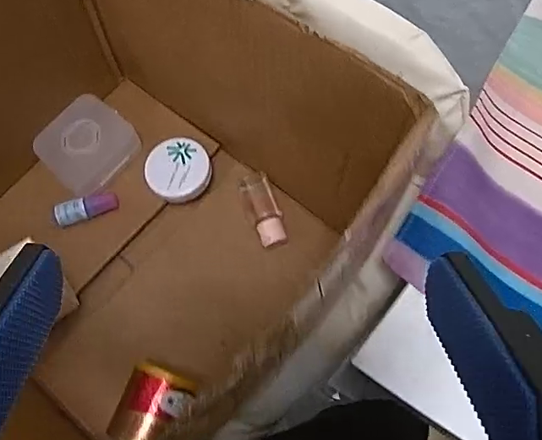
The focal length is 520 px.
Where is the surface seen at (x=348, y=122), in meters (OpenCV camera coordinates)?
(0.045, -0.055, 0.293)

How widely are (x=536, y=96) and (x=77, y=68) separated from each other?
16.67 inches

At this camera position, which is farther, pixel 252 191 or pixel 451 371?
pixel 252 191

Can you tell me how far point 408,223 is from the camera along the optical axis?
15.71 inches

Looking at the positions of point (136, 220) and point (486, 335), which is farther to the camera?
point (136, 220)

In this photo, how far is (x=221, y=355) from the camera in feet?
1.331

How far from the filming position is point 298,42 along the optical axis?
26.6cm

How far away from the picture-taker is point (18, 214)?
0.450 meters

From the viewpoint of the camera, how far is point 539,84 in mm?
429

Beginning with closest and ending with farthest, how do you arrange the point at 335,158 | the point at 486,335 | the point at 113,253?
the point at 486,335 → the point at 335,158 → the point at 113,253

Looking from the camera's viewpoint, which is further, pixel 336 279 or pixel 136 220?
pixel 136 220

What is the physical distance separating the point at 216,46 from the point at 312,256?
0.191m

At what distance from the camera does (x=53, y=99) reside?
1.432 feet

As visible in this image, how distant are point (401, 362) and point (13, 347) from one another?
0.317 metres

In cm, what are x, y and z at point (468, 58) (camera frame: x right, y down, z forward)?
(41.0, -31.6, 98.1)

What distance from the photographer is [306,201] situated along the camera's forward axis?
431 millimetres

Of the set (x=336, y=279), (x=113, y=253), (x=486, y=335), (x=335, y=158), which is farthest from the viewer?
(x=113, y=253)

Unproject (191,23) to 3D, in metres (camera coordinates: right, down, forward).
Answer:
(-0.052, -0.129, 0.325)

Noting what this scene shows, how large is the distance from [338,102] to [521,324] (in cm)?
21.3

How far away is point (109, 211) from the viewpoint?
1.462ft

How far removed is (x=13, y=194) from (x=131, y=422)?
0.822 ft

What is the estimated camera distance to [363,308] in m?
0.413

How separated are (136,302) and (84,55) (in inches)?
8.85
